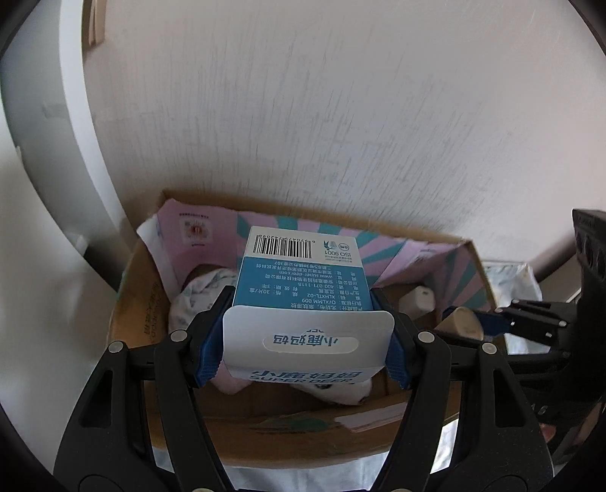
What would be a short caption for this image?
Gripper holding a carton over a box
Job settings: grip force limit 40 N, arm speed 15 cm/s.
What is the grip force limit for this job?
40 N
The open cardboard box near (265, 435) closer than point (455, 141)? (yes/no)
Yes.
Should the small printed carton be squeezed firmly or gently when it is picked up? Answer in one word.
Gently
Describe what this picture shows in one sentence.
A black robotic gripper holds a blue and white printed carton above an open cardboard box with a few other items inside, next to a pale wall.
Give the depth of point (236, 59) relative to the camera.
I'd estimate 8.7 centimetres.
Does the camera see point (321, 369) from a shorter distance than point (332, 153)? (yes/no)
Yes.
